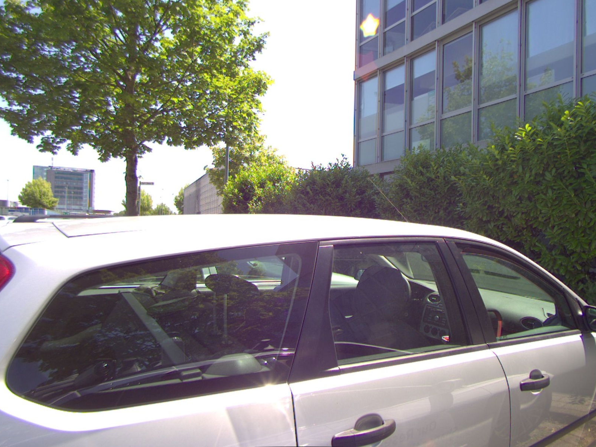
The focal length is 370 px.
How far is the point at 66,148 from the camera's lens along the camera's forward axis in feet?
33.5

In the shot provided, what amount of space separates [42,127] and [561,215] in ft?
34.1

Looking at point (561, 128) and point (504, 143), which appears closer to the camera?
point (561, 128)

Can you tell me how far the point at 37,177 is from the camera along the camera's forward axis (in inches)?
2946

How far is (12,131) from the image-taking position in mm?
8940

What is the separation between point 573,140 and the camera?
470 centimetres

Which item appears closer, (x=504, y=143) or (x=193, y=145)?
(x=504, y=143)

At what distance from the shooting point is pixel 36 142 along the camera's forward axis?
973 cm

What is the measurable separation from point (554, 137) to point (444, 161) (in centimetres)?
213

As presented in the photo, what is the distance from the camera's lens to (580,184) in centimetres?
445

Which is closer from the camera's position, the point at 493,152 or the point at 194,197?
the point at 493,152

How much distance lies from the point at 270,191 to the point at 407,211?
5.56m

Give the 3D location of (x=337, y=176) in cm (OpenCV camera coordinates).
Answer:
(99, -113, 922)

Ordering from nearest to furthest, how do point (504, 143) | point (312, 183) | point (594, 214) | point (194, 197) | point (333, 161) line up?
point (594, 214) → point (504, 143) → point (312, 183) → point (333, 161) → point (194, 197)

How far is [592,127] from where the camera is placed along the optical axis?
432 centimetres

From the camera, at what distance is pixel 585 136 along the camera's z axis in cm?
449

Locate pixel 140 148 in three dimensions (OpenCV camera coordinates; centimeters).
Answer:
(-406, -185, 952)

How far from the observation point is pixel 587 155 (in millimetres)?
4509

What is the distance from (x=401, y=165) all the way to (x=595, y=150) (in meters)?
3.92

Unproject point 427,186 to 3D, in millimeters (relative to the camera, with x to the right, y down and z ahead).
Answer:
(2534, -697, 7133)

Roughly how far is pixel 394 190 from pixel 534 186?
3.18 meters

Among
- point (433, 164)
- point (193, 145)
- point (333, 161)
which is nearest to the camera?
point (433, 164)

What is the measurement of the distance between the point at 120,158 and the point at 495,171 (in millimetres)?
8205
